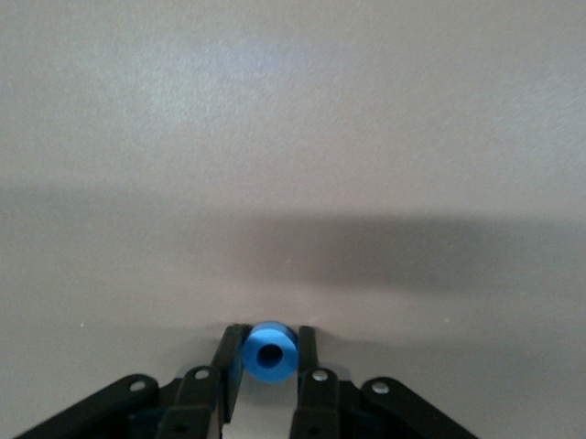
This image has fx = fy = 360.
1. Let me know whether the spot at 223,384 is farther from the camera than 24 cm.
Nope.
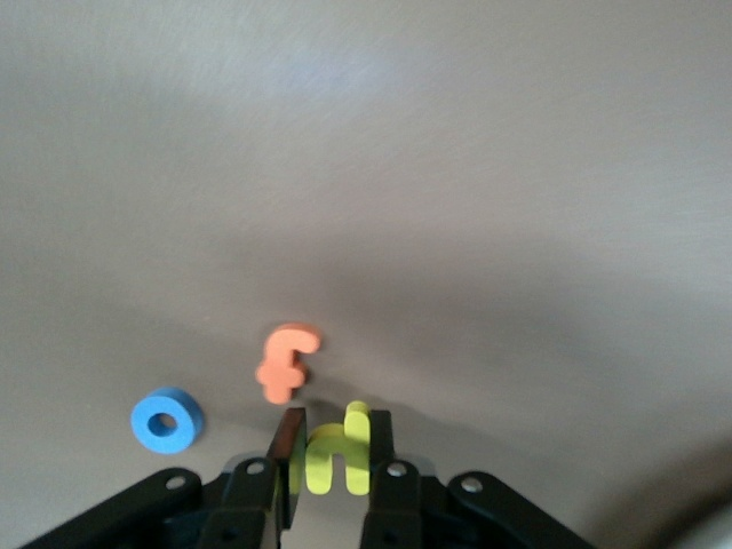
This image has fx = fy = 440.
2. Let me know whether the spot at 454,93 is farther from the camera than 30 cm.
Nope.
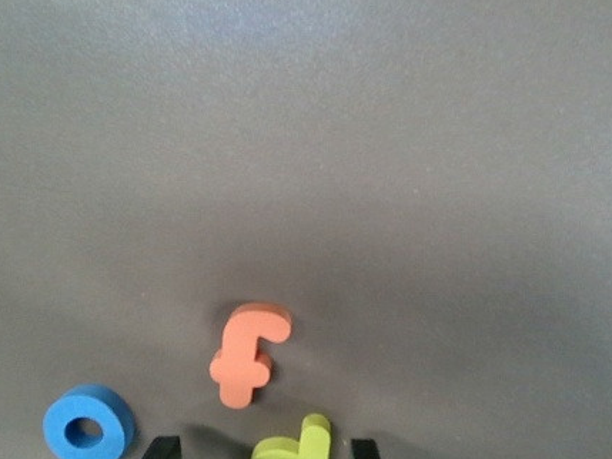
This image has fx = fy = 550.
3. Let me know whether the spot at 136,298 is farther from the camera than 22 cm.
Nope.
